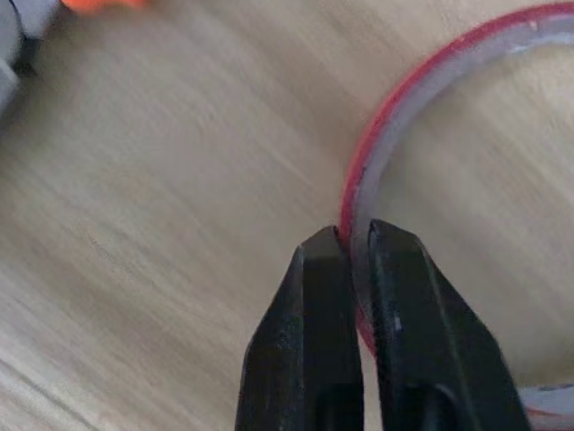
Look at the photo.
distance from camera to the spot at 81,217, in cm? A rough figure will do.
11 cm
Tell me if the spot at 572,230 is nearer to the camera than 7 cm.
no
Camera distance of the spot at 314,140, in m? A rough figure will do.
0.11 m
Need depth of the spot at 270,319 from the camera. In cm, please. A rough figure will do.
7 cm
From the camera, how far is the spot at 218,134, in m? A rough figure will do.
0.11 m
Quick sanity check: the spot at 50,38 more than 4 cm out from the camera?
yes
